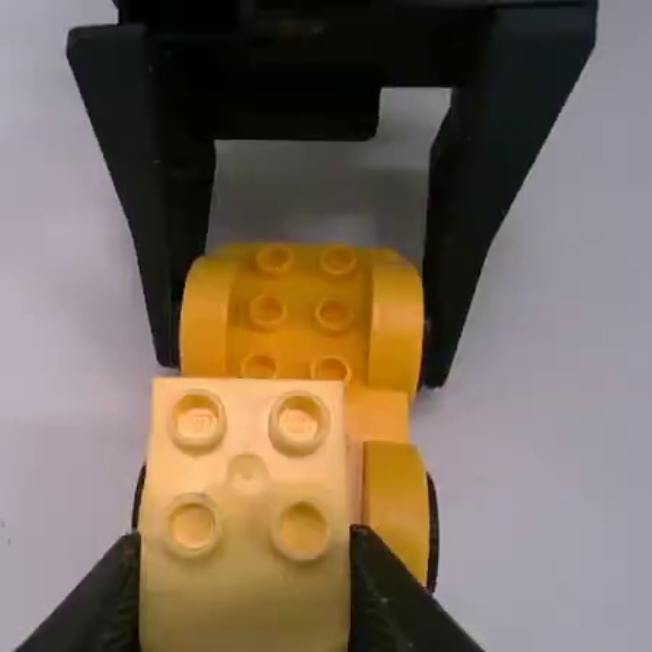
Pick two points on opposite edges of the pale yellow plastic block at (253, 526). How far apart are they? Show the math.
Real size ≈ 3.2 cm
Opposite edges: (138, 526), (348, 526)
Apparent size = 348 - 138 = 210 px
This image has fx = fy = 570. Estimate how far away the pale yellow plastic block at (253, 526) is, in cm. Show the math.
Depth = focal length · real size / apparent size = 570 · 3.2 / 210 = 8.7 cm
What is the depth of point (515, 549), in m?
0.130
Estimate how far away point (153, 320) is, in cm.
14.4
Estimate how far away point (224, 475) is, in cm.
8.9
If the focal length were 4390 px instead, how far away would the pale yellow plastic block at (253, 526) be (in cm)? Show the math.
Depth = focal length · real size / apparent size = 4390 · 3.2 / 210 = 66.9 cm
